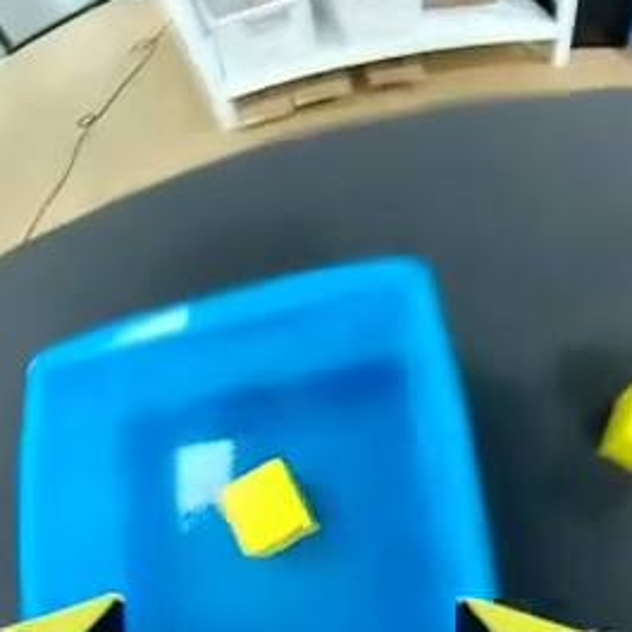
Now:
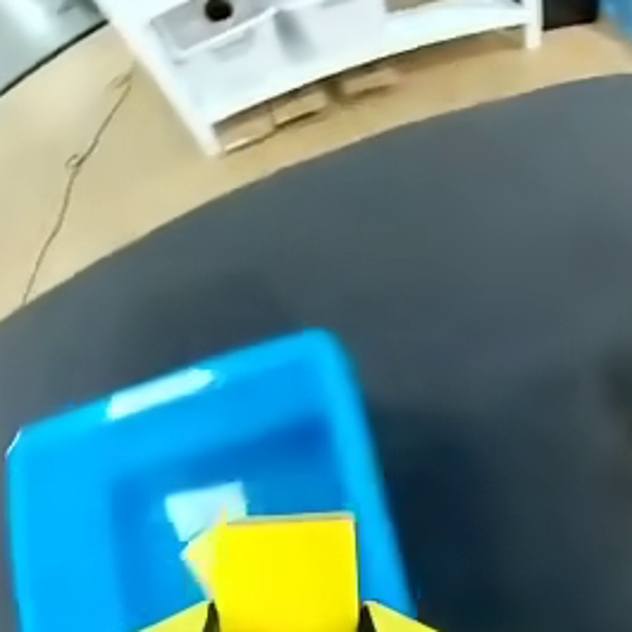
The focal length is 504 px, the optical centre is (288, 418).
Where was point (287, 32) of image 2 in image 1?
[321, 15]
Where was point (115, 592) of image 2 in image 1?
[117, 548]
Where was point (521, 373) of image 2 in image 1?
[573, 349]
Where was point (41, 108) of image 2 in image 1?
[57, 66]
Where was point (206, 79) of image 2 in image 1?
[233, 52]
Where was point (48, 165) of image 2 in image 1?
[59, 122]
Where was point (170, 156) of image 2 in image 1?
[184, 125]
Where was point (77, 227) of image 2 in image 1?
[83, 182]
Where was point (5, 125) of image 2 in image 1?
[19, 79]
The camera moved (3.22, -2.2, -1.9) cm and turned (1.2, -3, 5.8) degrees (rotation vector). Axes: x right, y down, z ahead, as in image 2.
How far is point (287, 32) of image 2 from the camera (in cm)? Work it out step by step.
In image 1: (321, 15)
Lens distortion: too large to triangulate
Estimated depth ≈ 107.9 cm
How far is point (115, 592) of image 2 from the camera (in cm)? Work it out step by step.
In image 1: (117, 548)
Lens distortion: too large to triangulate
Estimated depth ≈ 25.7 cm
